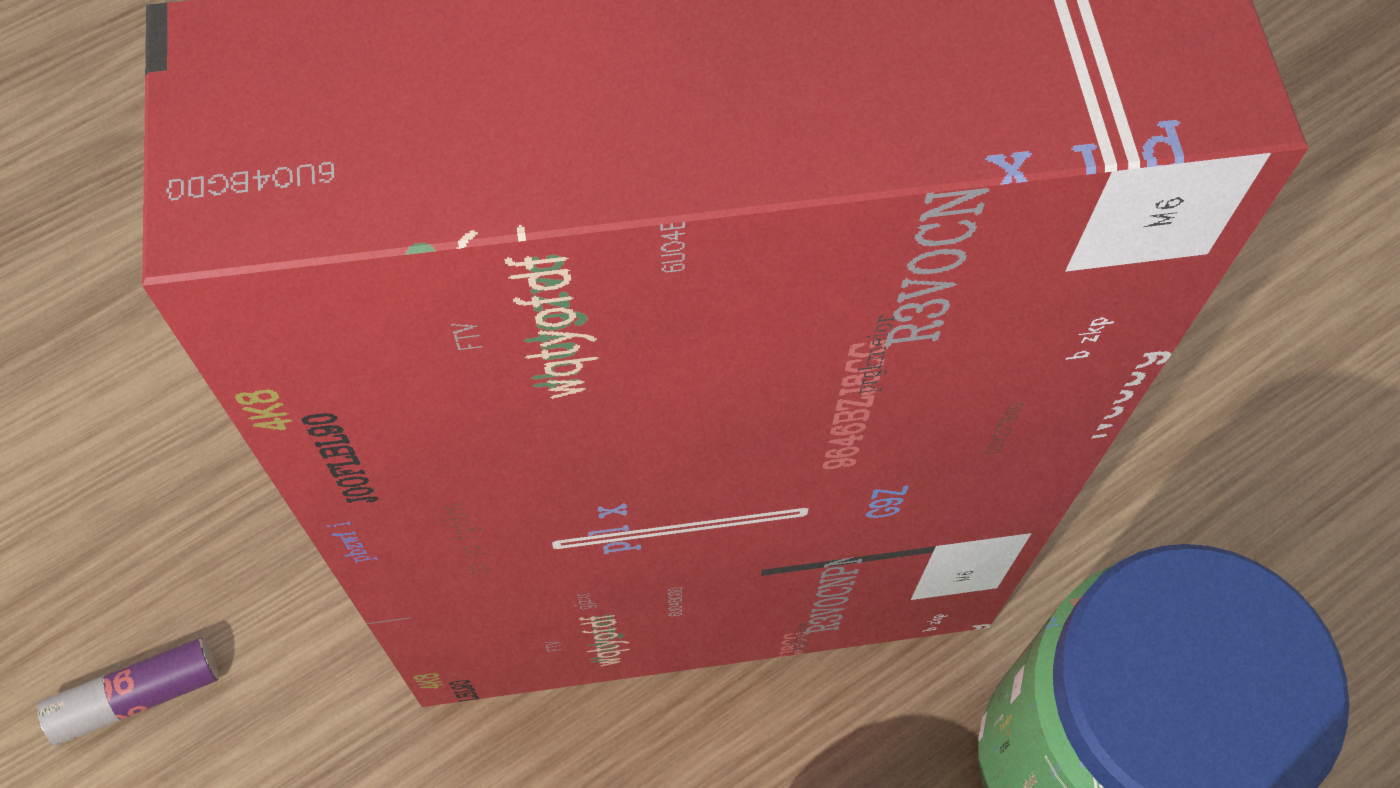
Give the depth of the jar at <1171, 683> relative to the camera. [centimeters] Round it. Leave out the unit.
36

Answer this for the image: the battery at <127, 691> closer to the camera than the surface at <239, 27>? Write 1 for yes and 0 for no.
0

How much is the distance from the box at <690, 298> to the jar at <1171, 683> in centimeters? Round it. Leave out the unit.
18

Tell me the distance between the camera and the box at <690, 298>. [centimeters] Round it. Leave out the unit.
25

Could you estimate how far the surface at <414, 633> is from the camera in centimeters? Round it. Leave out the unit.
39

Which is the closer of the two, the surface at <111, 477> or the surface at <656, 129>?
surface at <656, 129>

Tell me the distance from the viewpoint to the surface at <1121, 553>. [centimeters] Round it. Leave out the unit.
48

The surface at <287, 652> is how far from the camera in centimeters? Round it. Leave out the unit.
46

